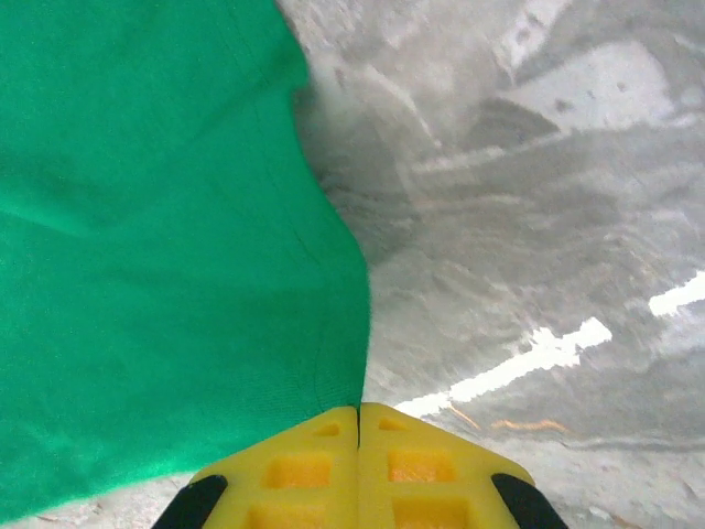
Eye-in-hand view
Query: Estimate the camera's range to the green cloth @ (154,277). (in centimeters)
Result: 16.8 cm
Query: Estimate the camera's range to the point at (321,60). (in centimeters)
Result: 12.5 cm
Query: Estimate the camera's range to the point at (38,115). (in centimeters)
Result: 16.5 cm
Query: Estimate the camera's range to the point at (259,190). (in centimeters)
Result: 14.2 cm
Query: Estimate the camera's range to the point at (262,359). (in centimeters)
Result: 16.6 cm
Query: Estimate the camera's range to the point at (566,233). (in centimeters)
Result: 11.6 cm
